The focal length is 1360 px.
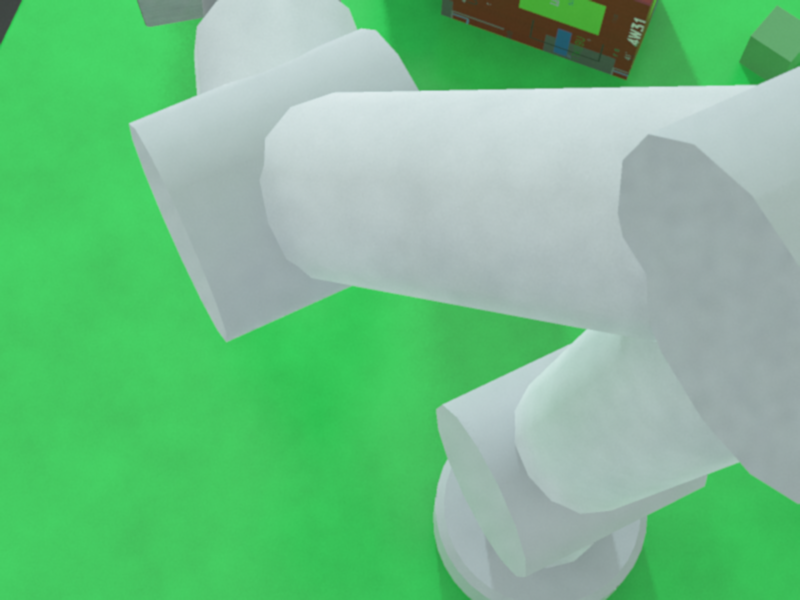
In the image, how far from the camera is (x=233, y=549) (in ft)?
2.323

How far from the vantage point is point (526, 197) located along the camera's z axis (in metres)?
0.332

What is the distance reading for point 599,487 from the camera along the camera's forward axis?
48.8 cm

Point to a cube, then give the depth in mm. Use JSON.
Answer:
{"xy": [773, 45], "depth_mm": 803}

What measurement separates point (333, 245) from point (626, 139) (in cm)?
12.4

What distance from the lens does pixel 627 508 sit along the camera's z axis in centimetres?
56.5

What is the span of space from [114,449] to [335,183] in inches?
14.64

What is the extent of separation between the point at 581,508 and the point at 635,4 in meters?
0.333

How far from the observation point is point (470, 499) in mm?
612

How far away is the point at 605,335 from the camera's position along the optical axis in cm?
41.1

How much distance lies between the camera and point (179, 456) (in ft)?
2.386

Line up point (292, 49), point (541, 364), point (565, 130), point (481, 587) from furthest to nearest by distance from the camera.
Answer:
point (481, 587) > point (541, 364) > point (292, 49) > point (565, 130)

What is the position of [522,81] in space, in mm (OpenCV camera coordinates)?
(74, -132, 823)

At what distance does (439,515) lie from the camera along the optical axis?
684 millimetres

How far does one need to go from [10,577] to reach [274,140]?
0.366m

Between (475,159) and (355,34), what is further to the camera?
(355,34)

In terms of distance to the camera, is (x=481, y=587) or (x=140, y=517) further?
(x=140, y=517)

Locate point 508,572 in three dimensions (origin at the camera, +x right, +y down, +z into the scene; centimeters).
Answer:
(5.3, 13.4, 67.1)
